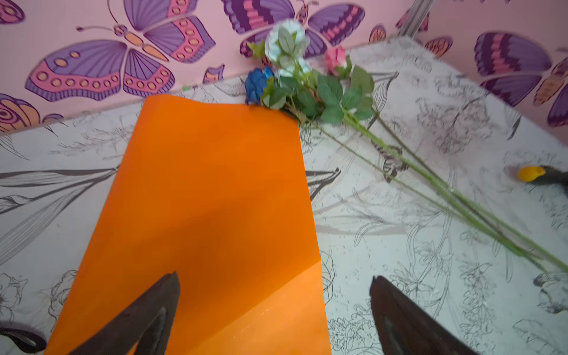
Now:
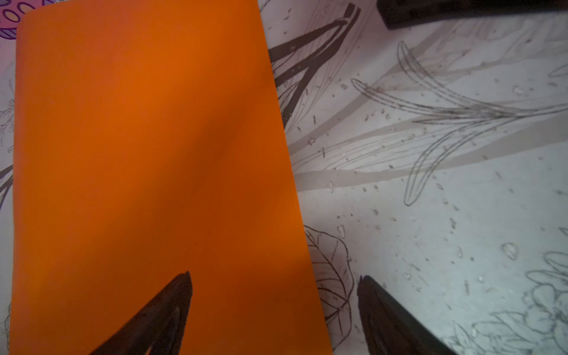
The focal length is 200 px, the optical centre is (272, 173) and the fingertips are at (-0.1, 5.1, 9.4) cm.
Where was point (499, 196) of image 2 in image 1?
[382, 248]
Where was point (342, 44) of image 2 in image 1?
[334, 180]
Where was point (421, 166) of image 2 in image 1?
[359, 233]
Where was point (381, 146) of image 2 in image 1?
[346, 222]
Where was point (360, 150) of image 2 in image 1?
[338, 221]
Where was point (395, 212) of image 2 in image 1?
[350, 248]
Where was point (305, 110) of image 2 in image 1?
[319, 199]
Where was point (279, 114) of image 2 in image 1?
[308, 197]
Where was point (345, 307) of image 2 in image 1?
[330, 285]
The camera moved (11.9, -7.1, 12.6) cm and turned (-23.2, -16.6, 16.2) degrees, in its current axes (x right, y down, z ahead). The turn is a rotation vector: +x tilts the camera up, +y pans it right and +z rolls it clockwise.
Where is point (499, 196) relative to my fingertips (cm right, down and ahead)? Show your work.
Match in image 1: (382, 248)
Lens distortion: small, but non-square pixels can throw off triangulation
Estimated depth ≈ 9.1 cm
Right of the camera = (x - centre x) · depth / focal length = (499 - 272) · 9.1 / 200 = 10.3 cm
Down from the camera = (y - centre y) · depth / focal length = (196 - 173) · 9.1 / 200 = 1.0 cm
From the fingertips = (right, down, depth) - fingertips = (10.3, 1.0, 9.1) - (-0.1, 5.1, 9.4) = (10.4, -4.1, -0.3) cm
Is that point where the fingertips would close? no
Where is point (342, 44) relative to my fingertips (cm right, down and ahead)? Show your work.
Match in image 1: (334, 180)
Lens distortion: small
Corrected for the turn = (334, 180) rotated by (23.2, 16.6, -16.2) degrees = (403, 57)
Disparity in x = 403 - 342 = 61 px
Pixels from centre = 403 - 272 = 131 px
Depth = (focal length · move right - pixels from centre · move ahead) / disparity = (200 · 11.9 - 131 · 12.6) / 61 = (2380 - 1650.6) / 61 = 729.4 / 61 = 12.0 cm
Right of the camera ≈ 4.2 cm
Down from the camera ≈ -7.3 cm
From the fingertips = (right, down, depth) - fingertips = (4.2, -7.3, 12.0) - (-0.1, 5.1, 9.4) = (4.3, -12.4, 2.6) cm
Is that point where the fingertips would close? no
